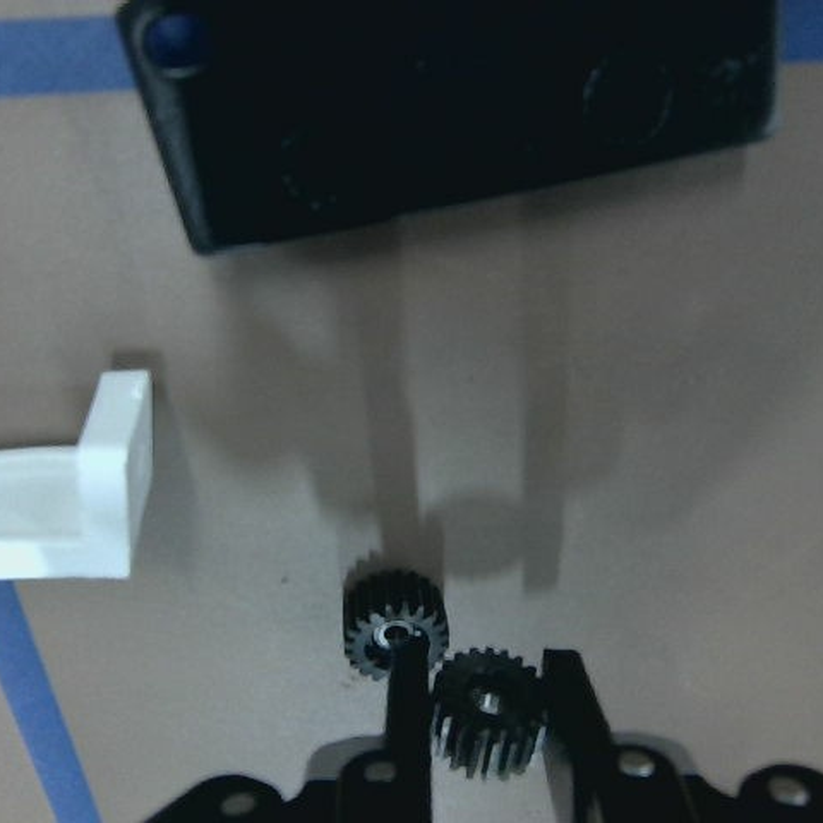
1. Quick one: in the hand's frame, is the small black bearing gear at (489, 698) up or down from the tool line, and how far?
up by 0.8 cm
